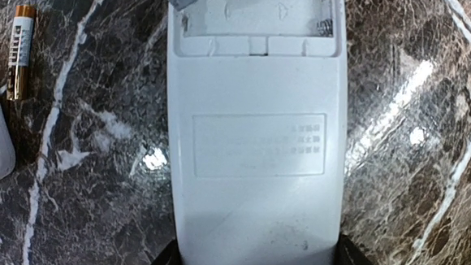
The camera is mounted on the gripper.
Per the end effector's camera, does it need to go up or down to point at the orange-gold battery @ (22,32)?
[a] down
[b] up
b
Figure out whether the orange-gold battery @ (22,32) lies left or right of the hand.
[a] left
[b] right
a
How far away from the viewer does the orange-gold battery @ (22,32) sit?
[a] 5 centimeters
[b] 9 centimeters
b
